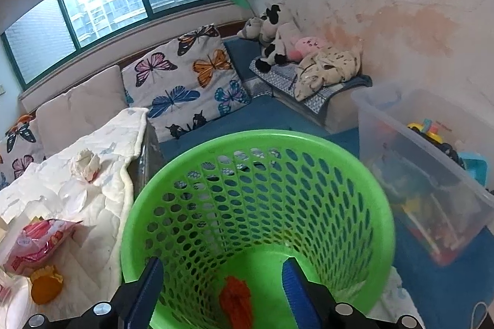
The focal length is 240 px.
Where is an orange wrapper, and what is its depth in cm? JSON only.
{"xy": [237, 309], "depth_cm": 37.7}
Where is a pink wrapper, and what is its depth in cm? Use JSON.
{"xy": [40, 242], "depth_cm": 21.6}
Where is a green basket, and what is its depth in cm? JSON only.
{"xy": [379, 198], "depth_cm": 19.6}
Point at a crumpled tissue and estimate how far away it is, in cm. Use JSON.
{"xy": [87, 164], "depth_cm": 34.4}
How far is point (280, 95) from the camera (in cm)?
112.2
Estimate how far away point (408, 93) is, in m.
0.496
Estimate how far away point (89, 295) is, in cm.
19.4
